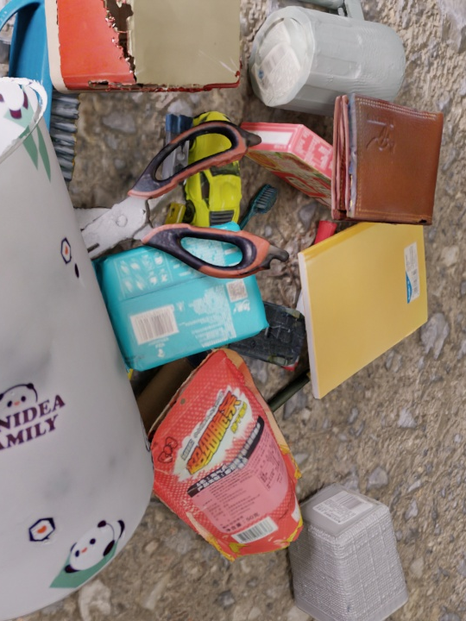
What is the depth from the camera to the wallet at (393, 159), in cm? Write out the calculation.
Opposite edges: (386, 101), (386, 223)
True span across the line of sight: about 10.1 cm
Apparent span = 223 - 101 = 122 px
Focal length: about 790 px
Distance = focal length * true span / apparent span = 790 * 10.1 / 122 = 65.4 cm
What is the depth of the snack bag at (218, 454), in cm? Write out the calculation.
Opposite edges: (226, 348), (227, 559)
True span across the line of sight: about 18.0 cm
Apparent span = sqrt((227 - 226)^2 + (559 - 348)^2) = 211 px
Distance = focal length * true span / apparent span = 790 * 18.0 / 211 = 67.4 cm
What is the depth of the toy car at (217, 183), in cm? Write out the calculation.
Opposite edges: (207, 111), (213, 226)
True span across the line of sight: about 9.5 cm
Apparent span = sqrt((213 - 207)^2 + (226 - 111)^2) = 115 px
Distance = focal length * true span / apparent span = 790 * 9.5 / 115 = 65.3 cm
